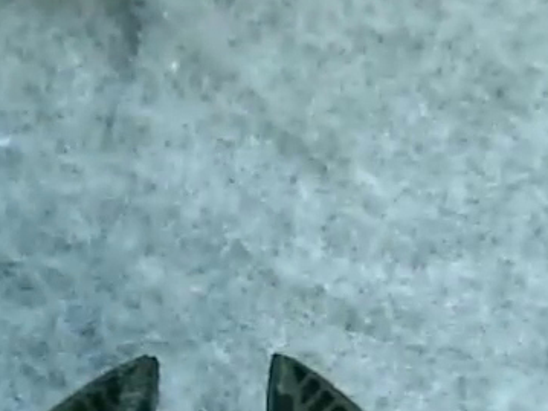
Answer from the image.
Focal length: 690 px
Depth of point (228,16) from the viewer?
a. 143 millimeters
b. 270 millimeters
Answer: a. 143 millimeters
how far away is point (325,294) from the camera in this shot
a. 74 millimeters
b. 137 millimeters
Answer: b. 137 millimeters
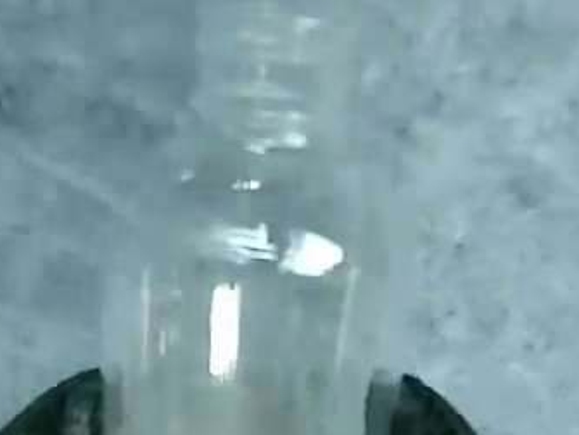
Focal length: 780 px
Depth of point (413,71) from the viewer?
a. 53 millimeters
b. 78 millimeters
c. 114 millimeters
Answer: c. 114 millimeters
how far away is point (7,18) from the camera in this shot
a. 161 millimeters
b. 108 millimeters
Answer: b. 108 millimeters
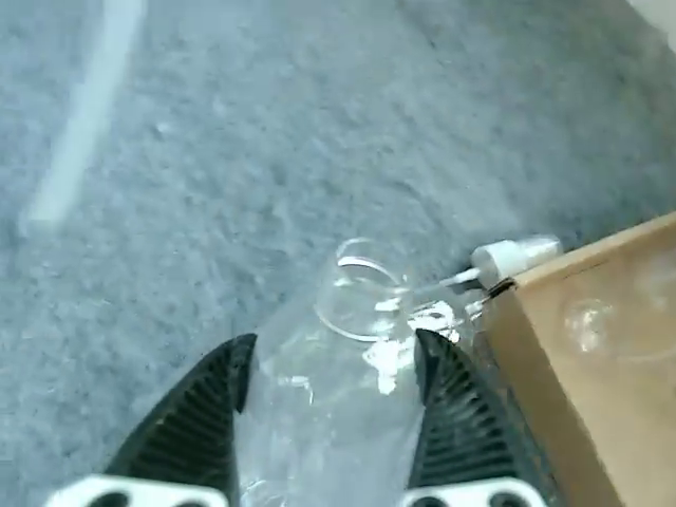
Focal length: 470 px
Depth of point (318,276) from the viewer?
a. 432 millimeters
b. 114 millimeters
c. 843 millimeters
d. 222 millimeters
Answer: d. 222 millimeters
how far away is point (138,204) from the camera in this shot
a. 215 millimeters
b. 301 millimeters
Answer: a. 215 millimeters
